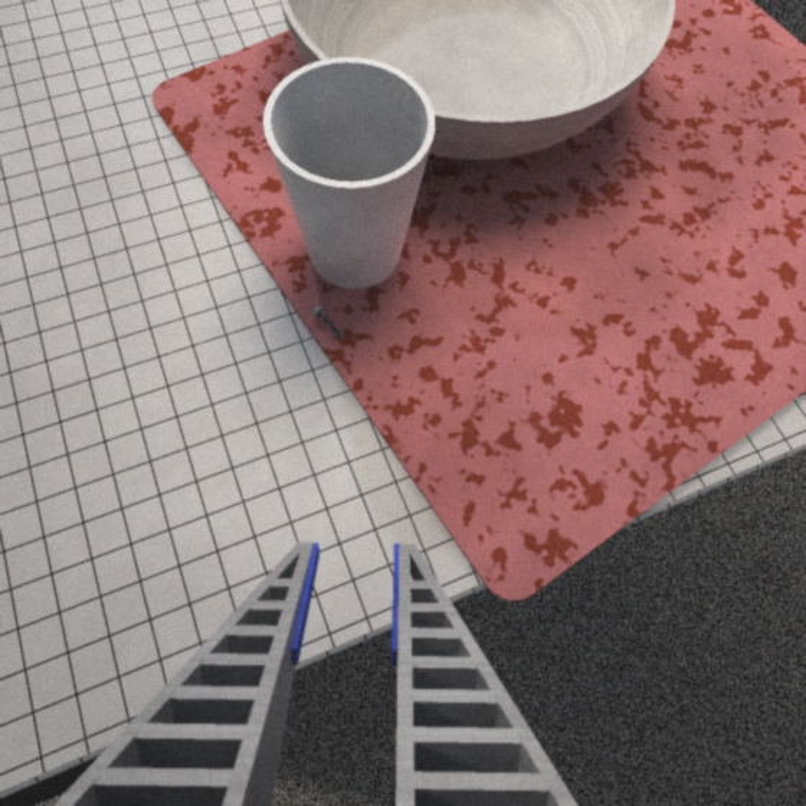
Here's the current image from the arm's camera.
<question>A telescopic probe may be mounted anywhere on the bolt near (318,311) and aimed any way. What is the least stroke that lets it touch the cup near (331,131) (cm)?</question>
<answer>1.6 centimetres.</answer>
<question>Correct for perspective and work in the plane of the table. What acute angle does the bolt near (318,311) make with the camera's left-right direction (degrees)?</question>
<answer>49°.</answer>
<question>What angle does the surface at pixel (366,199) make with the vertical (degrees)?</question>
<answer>7°.</answer>
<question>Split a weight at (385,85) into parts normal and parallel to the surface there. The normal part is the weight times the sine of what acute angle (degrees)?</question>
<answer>7°.</answer>
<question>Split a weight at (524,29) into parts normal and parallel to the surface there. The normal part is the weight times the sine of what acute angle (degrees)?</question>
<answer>90°.</answer>
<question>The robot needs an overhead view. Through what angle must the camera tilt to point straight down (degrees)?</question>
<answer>22°.</answer>
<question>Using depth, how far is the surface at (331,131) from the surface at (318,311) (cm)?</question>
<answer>8.9 centimetres.</answer>
